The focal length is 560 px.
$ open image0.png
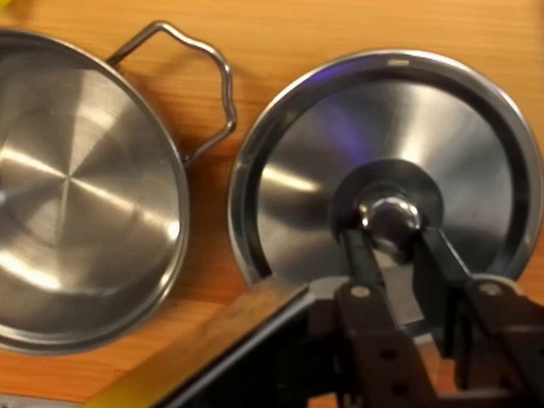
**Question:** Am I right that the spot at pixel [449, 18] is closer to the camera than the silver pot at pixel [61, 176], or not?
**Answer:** Yes

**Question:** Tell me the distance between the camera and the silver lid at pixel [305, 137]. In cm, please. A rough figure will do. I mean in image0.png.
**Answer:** 17

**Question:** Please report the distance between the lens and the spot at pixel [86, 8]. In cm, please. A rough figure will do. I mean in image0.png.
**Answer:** 18

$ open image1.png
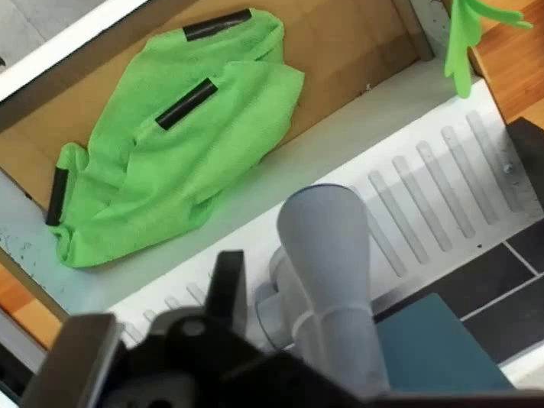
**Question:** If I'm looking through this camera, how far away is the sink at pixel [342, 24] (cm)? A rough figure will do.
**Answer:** 42

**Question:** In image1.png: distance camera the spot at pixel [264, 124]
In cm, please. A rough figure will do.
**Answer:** 39

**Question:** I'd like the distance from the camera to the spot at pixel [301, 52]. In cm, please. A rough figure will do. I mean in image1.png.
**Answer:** 42

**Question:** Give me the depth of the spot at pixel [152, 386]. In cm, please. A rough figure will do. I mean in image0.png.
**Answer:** 9

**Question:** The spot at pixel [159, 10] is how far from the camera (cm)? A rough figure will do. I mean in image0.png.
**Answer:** 18

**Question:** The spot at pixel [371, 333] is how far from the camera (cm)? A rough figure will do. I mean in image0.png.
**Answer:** 10

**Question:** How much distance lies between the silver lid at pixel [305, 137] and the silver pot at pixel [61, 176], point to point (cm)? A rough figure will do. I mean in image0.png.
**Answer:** 8

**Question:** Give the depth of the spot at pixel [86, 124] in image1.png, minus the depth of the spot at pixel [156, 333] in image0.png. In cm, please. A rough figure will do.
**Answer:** 21

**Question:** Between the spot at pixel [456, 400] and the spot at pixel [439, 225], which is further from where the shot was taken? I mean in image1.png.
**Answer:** spot at pixel [439, 225]

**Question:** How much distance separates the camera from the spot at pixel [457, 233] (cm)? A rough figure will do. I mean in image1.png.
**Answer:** 39

